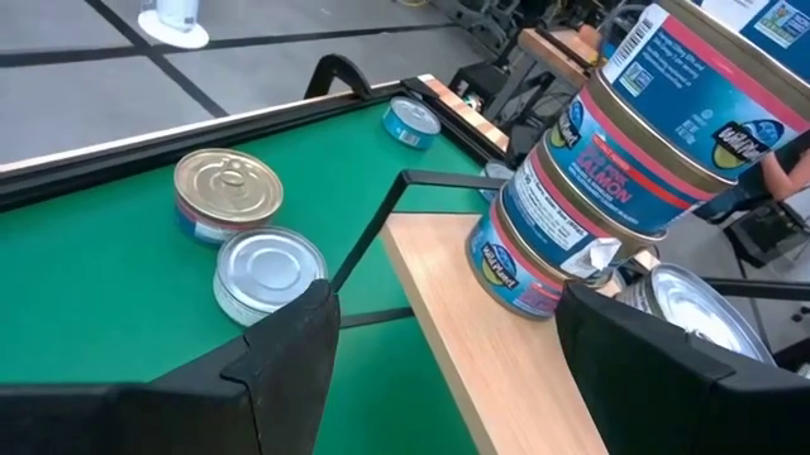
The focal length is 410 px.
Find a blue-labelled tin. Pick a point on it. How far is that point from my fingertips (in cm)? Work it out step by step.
Where the fingertips would meet: pixel (447, 303), depth ≈ 11.0 cm
Blue-labelled tin: pixel (637, 177), depth ≈ 18.1 cm
Forward = object depth − fingertip depth = 18.1 − 11.0 = 7.1 cm
Right of the fingertips ≈ 9.1 cm
Down from the fingertips ≈ -4.3 cm
Total distance = √(forward² + right² + down²) = √(7.1² + 9.1² + (-4.3)²) = 12.3 cm
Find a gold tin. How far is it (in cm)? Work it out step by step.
Pixel: (229, 187)
Opposite edges: (175, 186), (281, 186)
Size in the image = 281 − 175 = 106 px
Actual size ≈ 8.7 cm
Depth = focal length × actual size ÷ size in the image = 410 × 8.7 ÷ 106 = 33.7 cm
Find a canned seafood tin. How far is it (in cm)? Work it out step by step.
Pixel: (411, 124)
Opposite edges: (387, 110), (435, 136)
Size in the image = √((435 − 387)² + (136 − 110)²) = 55 px
Actual size ≈ 8.2 cm
Depth = focal length × actual size ÷ size in the image = 410 × 8.2 ÷ 55 = 61.1 cm
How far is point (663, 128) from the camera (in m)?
0.169
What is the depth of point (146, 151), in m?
0.370
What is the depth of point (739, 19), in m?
0.146
